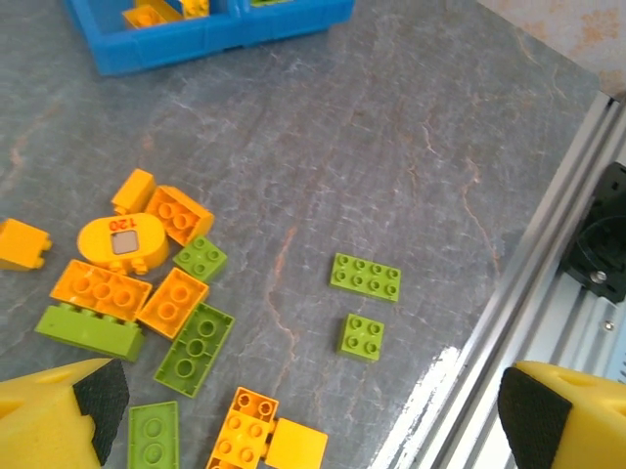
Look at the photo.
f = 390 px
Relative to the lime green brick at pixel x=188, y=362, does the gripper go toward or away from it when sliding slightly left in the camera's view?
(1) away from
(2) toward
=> 2
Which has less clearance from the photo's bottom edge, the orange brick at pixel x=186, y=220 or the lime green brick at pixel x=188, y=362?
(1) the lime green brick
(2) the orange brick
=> 1
